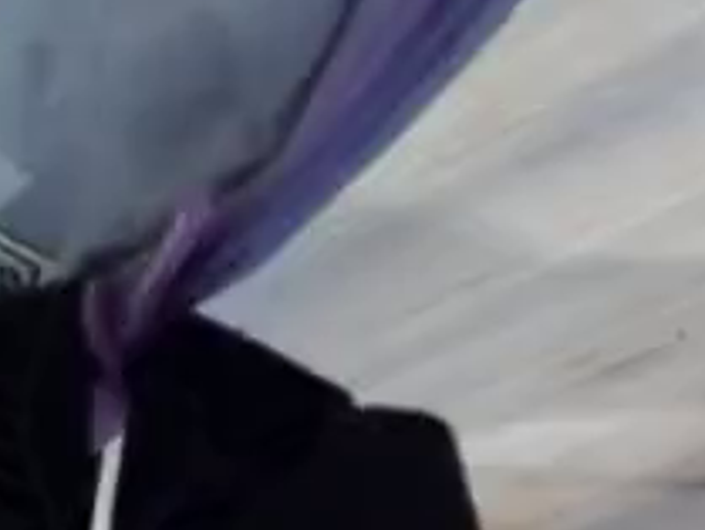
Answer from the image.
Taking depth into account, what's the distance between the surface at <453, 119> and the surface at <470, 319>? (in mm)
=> Approximately 81 mm
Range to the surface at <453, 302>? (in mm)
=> Approximately 374 mm
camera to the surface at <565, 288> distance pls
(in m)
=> Approximately 0.382 m
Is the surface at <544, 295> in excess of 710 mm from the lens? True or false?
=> False
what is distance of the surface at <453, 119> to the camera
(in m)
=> Approximately 0.320 m
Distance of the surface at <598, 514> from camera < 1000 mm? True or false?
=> True
